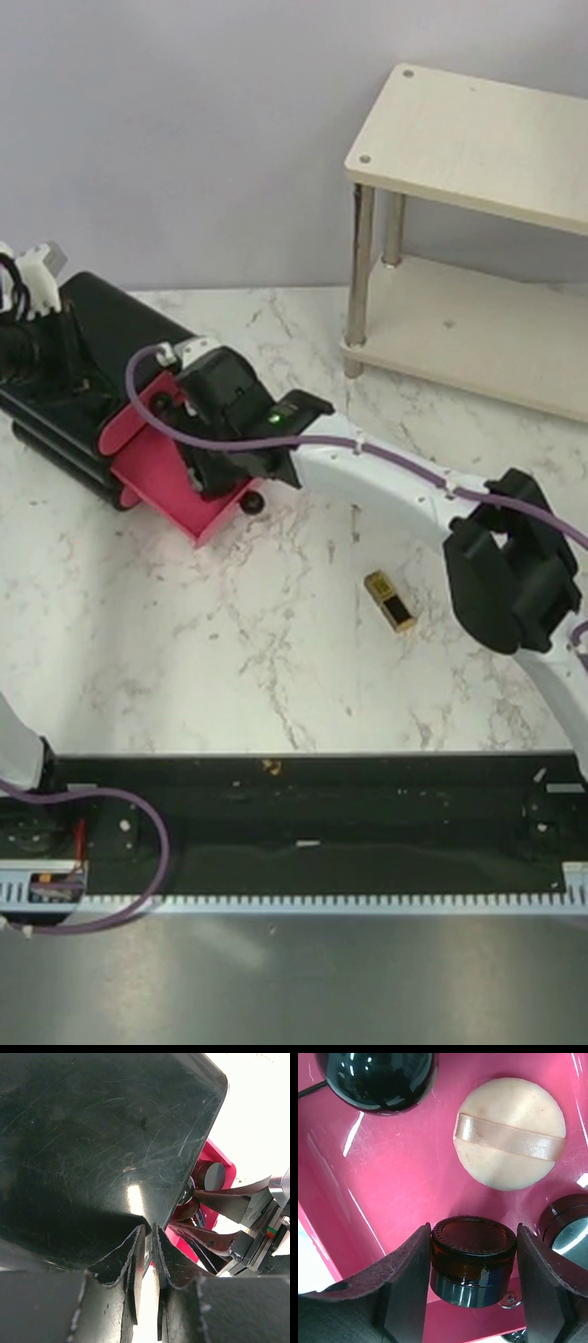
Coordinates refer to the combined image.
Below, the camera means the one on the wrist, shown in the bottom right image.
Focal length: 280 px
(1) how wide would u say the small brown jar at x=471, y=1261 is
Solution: 4.0 cm
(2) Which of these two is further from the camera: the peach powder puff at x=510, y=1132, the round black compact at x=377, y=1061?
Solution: the peach powder puff
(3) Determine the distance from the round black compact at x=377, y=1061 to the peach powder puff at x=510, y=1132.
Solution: 8.9 cm
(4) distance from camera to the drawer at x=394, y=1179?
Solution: 16.7 cm
